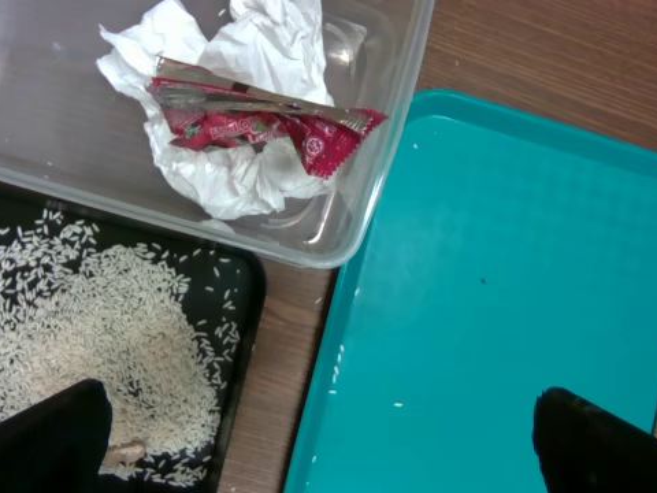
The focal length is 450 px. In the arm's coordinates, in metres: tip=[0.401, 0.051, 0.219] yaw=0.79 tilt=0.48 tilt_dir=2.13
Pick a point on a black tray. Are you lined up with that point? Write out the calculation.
Black tray: pixel (14, 204)
Where the gripper would land: (285, 299)
Gap right in the picture: about -0.182 m
Gap up in the picture: about 0.063 m
Picture right, in the arm's axes = (cos(yaw), sin(yaw)) = (cos(0.79), sin(0.79)) = (0.704, 0.710)
Picture up, in the arm's axes = (-sin(yaw), cos(yaw)) = (-0.710, 0.704)
Move = gap right * picture right + gap up * picture up = -0.182 * (0.704, 0.710) + 0.063 * (-0.710, 0.704) = (-0.173, -0.085) m
New position = tip + move = (0.401, 0.051) + (-0.173, -0.085) = (0.228, -0.034) m
Length of the move = sqrt((-0.173)^2 + (-0.085)^2) = 0.193 m
Lined up (within 0.02 m)? 0.193 >= 0.02, so no
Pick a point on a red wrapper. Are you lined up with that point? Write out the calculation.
Red wrapper: pixel (221, 117)
Where the gripper would land: (285, 299)
Gap right in the picture: about -0.041 m
Gap up in the picture: about 0.110 m
Picture right, in the arm's axes = (cos(yaw), sin(yaw)) = (cos(0.79), sin(0.79)) = (0.704, 0.710)
Picture up, in the arm's axes = (-sin(yaw), cos(yaw)) = (-0.710, 0.704)
Move = gap right * picture right + gap up * picture up = -0.041 * (0.704, 0.710) + 0.110 * (-0.710, 0.704) = (-0.107, 0.048) m
New position = tip + move = (0.401, 0.051) + (-0.107, 0.048) = (0.294, 0.099) m
Length of the move = sqrt((-0.107)^2 + 0.048^2) = 0.117 m
Lined up (within 0.02 m)? 0.117 >= 0.02, so no
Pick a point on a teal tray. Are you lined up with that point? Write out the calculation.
Teal tray: pixel (512, 280)
Where the gripper would land: (285, 299)
Gap right in the picture: about 0.169 m
Gap up in the picture: about 0.014 m
Picture right, in the arm's axes = (cos(yaw), sin(yaw)) = (cos(0.79), sin(0.79)) = (0.704, 0.710)
Picture up, in the arm's axes = (-sin(yaw), cos(yaw)) = (-0.710, 0.704)
Move = gap right * picture right + gap up * picture up = 0.169 * (0.704, 0.710) + 0.014 * (-0.710, 0.704) = (0.109, 0.130) m
New position = tip + move = (0.401, 0.051) + (0.109, 0.130) = (0.510, 0.181) m
Length of the move = sqrt(0.109^2 + 0.130^2) = 0.170 m
Lined up (within 0.02 m)? 0.170 >= 0.02, so no
